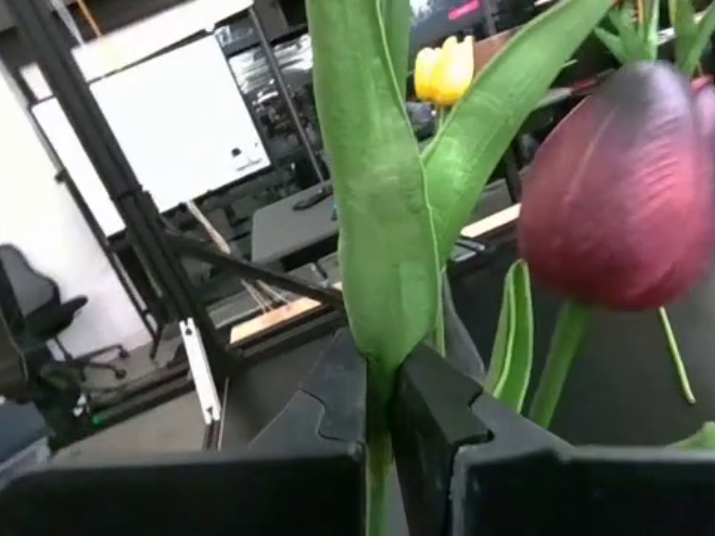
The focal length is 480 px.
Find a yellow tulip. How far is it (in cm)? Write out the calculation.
Position in the image: (443, 64)
Edges: (443, 45), (443, 106)
Size in the image = 106 - 45 = 61 px
True size ~ 4.6 cm
Distance from the camera = focal length * true size / size in the image = 480 * 4.6 / 61 = 36.2 cm
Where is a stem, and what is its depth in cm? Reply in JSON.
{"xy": [687, 393], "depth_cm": 38.6}
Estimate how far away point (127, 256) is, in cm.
337.9
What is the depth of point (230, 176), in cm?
319.6
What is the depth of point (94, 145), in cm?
61.9
